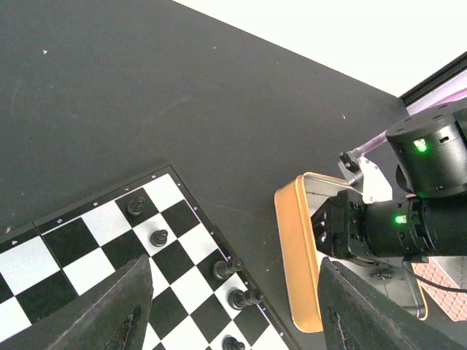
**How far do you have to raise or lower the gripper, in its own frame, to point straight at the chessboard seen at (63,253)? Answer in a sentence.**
Go 84 mm down.

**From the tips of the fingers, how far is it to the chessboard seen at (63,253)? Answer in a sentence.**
The chessboard seen at (63,253) is 194 mm away.

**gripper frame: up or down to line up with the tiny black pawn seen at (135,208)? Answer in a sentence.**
Shift down.

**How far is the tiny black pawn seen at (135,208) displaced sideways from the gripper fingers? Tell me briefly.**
Close to 95 mm left.

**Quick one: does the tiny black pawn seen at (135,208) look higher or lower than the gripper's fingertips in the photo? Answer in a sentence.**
The tiny black pawn seen at (135,208) is higher in the photo.

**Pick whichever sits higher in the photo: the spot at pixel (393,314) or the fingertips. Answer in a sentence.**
In the photo, the fingertips appear higher than the spot at pixel (393,314).

